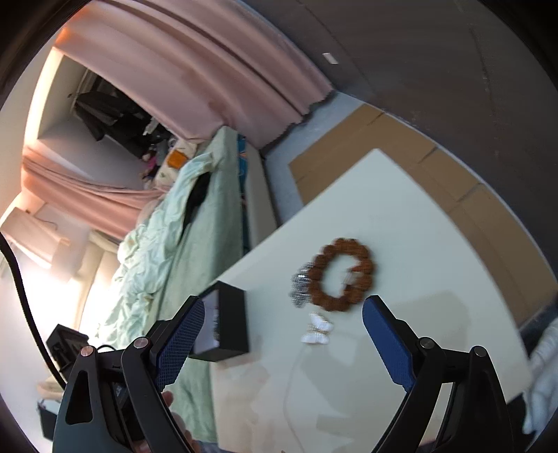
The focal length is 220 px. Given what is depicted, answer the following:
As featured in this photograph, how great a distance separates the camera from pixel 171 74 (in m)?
1.003

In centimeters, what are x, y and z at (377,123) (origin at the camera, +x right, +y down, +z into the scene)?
(50.4, -61.6, 92.9)

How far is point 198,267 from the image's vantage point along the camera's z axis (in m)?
0.574

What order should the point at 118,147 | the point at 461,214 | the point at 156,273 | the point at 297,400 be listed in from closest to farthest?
the point at 297,400 → the point at 461,214 → the point at 156,273 → the point at 118,147

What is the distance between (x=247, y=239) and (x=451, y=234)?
0.670 m

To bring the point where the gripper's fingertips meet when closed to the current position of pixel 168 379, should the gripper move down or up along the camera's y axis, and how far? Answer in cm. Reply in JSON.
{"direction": "down", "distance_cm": 2.2}

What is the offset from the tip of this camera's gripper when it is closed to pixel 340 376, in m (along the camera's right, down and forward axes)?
(0.062, 0.109, 0.061)

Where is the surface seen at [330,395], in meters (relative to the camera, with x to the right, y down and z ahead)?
(0.053, 0.170, 0.186)

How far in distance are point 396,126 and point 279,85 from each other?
873mm

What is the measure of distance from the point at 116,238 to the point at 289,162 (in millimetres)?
2102

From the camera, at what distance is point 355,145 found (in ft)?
3.233

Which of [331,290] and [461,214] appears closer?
[331,290]

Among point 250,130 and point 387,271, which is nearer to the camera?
point 387,271

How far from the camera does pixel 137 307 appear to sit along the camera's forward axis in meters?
0.843

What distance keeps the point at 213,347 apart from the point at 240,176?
0.906 m

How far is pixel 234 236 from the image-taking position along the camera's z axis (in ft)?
2.215

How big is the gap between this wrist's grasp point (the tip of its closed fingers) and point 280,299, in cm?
18.3

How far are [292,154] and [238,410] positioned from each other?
144.4 centimetres

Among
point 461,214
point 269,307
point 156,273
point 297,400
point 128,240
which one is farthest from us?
point 128,240

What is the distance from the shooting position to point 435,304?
156 millimetres

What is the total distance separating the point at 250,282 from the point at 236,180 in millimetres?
688

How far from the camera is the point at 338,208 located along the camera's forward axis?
0.976ft

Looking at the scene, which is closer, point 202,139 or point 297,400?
point 297,400

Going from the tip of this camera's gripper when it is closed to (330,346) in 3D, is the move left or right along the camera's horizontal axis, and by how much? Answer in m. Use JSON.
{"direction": "right", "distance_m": 0.054}

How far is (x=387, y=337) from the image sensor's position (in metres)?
0.080

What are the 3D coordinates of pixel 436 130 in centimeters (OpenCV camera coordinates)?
(58.5, -41.4, 57.7)

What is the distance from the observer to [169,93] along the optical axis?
3.540 ft
